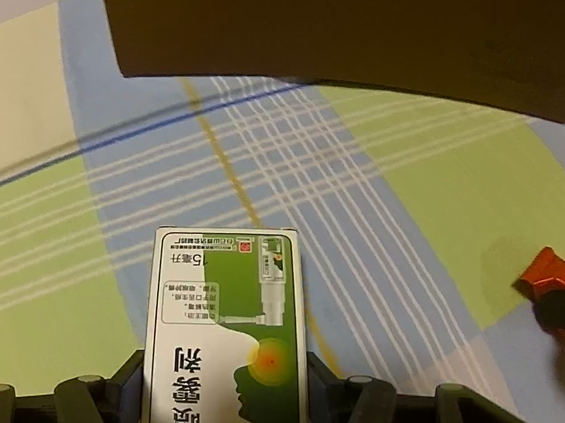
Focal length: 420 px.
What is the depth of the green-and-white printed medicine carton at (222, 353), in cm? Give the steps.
Real size ≈ 5.3 cm
Opposite edges: (146, 353), (305, 353)
Size in the image = 305 - 146 = 159 px
Depth = focal length × real size / size in the image = 420 × 5.3 / 159 = 14.0 cm
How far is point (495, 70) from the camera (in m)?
0.208
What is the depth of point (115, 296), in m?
0.181
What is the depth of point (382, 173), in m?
0.212
